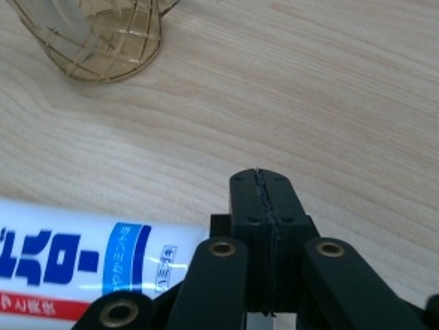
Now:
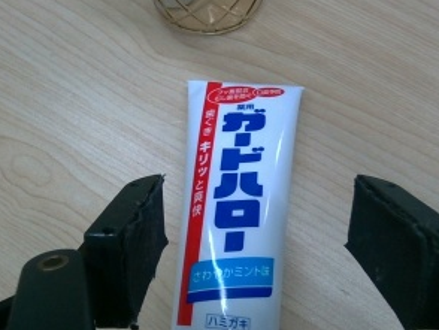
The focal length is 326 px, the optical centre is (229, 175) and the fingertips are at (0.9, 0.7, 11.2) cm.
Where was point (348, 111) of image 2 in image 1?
[246, 144]
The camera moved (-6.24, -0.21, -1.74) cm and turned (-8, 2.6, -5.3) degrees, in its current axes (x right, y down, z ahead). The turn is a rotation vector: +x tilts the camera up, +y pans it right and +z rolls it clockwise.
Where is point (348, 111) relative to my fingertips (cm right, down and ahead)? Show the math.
Match in image 1: (246, 144)
Lens distortion: small
Without the rotation = (246, 144) rotated by (8, -2.6, 5.3) degrees = (236, 98)
Disparity in x = 236 - 348 = -112 px
Pixels from centre = 236 - 229 = 7 px
Depth = (focal length * move right - pixels from centre * move ahead) / disparity = (326 * (-6.24) - 7 * (-1.74)) / (-112) = (-2034.24 - (-12.18)) / (-112) = -2022.06 / (-112) = 18.1 cm
Right of the camera = (x - centre x) * depth / focal length = (348 - 229) * 18.1 / 326 = 6.6 cm
Down from the camera = (y - centre y) * depth / focal length = (111 - 175) * 18.1 / 326 = -3.6 cm
From the fingertips = (right, down, depth) - fingertips = (6.6, -3.6, 18.1) - (0.9, 0.7, 11.2) = (5.7, -4.3, 6.9) cm
Between the fingers? no
